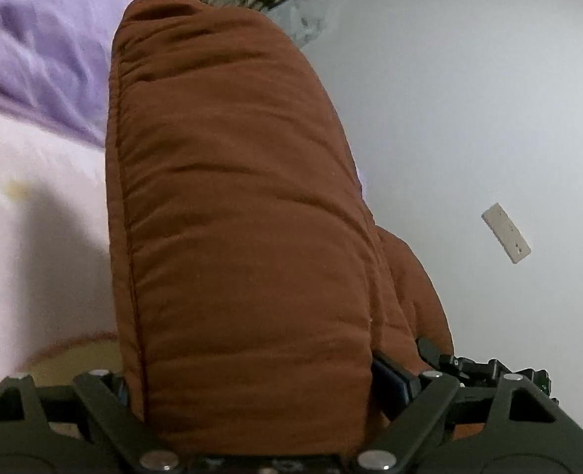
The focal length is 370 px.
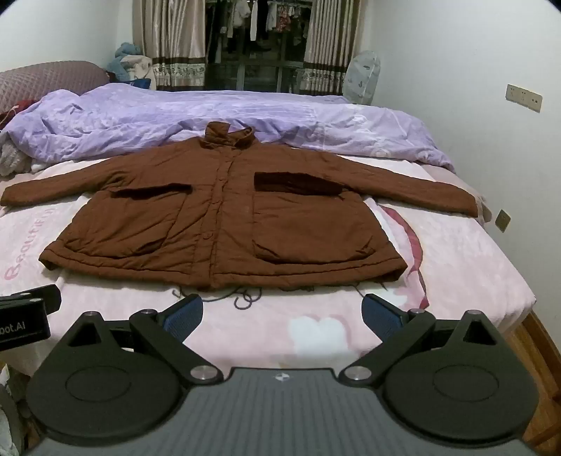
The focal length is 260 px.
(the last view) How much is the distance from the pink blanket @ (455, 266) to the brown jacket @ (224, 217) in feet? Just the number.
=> 1.4
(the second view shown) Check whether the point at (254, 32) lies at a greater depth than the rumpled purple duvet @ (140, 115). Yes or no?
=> Yes.
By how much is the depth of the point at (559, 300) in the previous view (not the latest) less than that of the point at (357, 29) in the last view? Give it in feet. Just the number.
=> 3.2
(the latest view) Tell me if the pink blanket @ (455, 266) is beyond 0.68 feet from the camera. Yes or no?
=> Yes.
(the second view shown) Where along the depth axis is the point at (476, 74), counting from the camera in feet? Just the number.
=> 3.3
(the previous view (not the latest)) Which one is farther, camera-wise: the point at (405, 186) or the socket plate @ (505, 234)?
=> point at (405, 186)
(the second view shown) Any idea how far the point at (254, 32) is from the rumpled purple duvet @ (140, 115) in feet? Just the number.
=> 8.3
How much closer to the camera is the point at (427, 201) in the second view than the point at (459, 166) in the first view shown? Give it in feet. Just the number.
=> 3.0
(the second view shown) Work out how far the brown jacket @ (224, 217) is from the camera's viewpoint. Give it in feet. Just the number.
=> 1.4
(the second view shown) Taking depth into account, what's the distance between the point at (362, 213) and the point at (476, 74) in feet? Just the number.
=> 4.8
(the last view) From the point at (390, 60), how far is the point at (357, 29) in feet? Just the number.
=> 2.2
